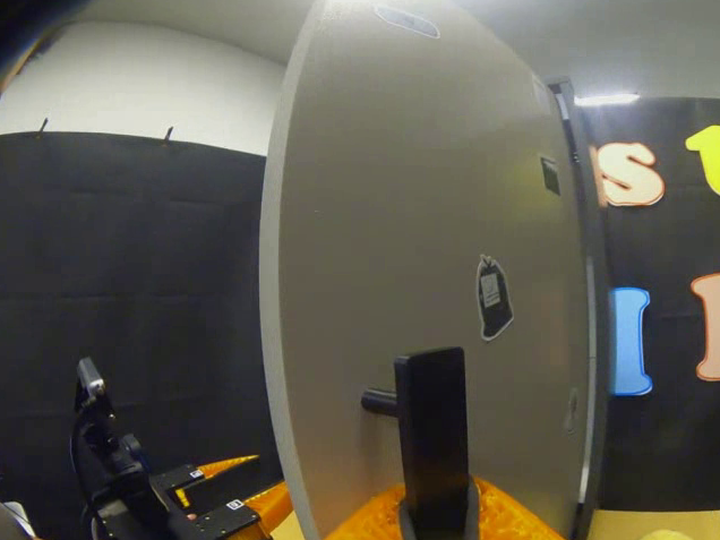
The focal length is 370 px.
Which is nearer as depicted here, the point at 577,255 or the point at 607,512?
the point at 577,255

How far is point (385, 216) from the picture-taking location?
0.15m

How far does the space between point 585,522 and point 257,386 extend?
1.29 metres

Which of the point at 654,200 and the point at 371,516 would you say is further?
the point at 654,200

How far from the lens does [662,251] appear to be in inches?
24.49

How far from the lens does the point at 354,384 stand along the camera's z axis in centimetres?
12.8

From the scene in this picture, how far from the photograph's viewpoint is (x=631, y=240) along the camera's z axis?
68.0 centimetres

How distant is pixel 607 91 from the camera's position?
75.1cm

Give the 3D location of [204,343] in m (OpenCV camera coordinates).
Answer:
(-0.699, 0.329, 1.458)

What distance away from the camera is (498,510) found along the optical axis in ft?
0.28

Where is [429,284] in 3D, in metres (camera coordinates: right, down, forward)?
(0.032, 0.008, 0.165)

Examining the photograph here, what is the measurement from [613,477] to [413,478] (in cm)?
93.0

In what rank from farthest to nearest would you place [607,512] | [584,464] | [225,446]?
1. [225,446]
2. [607,512]
3. [584,464]

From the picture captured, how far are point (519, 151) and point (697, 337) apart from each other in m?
0.73

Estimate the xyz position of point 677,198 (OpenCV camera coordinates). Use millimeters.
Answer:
(735, -244, 608)

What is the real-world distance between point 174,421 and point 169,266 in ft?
2.49

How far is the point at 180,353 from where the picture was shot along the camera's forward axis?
4.449 feet

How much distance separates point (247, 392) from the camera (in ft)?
4.48

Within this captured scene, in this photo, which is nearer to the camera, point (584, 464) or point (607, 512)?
point (584, 464)

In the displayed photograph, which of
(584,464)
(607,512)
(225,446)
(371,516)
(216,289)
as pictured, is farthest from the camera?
(216,289)

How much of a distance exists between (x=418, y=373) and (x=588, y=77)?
1183 mm

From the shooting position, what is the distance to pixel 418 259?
16.3 centimetres

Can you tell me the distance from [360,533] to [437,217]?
6.24 inches
